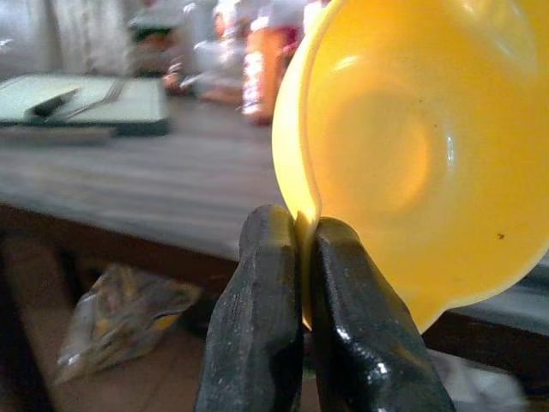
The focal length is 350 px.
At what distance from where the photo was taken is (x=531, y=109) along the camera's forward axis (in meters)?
0.14

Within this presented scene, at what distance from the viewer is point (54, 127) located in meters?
0.46

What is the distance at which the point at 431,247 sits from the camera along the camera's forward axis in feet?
0.49

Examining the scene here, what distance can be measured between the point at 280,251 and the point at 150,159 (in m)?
0.39

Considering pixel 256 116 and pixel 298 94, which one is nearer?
pixel 298 94

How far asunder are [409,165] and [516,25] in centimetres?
6.6

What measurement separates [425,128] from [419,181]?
0.080 ft

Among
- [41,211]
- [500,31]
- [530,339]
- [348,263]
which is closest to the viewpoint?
[348,263]

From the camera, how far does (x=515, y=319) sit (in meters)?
0.25

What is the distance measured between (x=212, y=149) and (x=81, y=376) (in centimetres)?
78.8

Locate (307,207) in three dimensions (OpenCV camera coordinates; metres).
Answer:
(0.008, 0.000, 0.086)

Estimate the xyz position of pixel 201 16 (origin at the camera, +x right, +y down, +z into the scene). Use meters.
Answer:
(-0.178, -0.447, 0.816)

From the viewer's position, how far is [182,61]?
2.568 feet

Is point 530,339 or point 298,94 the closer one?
point 298,94

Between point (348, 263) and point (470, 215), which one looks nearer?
point (348, 263)

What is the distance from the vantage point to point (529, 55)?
0.446 feet

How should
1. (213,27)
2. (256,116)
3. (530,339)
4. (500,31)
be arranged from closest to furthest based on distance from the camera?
(500,31)
(530,339)
(256,116)
(213,27)

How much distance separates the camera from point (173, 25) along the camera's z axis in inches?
32.29

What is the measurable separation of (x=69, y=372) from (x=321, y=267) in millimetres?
1050

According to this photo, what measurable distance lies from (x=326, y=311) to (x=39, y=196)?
1.183 feet

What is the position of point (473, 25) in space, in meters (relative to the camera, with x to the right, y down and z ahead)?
(0.081, -0.074, 0.141)

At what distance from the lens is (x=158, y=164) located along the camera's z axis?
0.41 m

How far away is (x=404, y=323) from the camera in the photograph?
60mm
